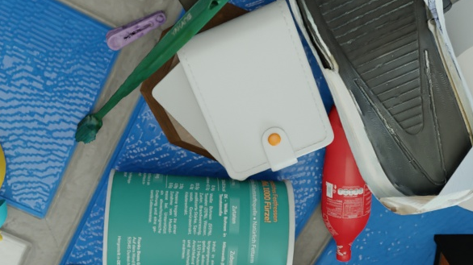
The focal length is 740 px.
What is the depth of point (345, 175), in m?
0.60
